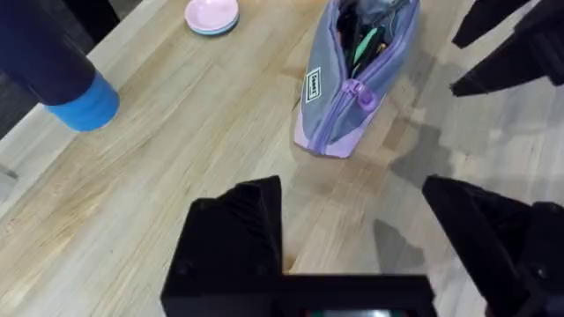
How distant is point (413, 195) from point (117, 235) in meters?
0.331

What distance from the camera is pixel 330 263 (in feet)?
1.082

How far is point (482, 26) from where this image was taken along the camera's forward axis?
27.2 centimetres

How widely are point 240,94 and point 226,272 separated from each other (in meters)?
0.348

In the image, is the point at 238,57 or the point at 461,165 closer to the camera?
the point at 461,165

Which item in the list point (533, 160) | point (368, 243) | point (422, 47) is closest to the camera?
point (368, 243)

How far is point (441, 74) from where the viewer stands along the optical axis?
16.72 inches

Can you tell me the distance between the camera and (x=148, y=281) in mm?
332

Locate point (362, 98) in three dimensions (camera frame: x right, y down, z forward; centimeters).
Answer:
(8.1, -6.2, 31.3)

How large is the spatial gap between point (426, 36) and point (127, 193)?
44.8cm

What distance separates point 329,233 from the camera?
13.51 inches

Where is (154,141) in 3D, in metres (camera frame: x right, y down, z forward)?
(-0.157, -0.026, 0.404)

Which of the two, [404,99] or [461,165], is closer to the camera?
[461,165]

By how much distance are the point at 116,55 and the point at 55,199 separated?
22.2cm

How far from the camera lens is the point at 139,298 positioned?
0.325 m

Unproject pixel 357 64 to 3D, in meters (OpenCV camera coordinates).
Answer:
(0.097, -0.121, 0.401)

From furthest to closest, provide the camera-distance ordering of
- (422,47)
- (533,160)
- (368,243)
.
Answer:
(422,47)
(533,160)
(368,243)

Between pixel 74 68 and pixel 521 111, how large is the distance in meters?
0.525

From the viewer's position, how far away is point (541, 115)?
390 mm

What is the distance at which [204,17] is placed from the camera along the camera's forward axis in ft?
1.580

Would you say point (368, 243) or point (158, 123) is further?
point (158, 123)

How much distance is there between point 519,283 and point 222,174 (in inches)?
12.29

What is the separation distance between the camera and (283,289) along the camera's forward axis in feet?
0.305
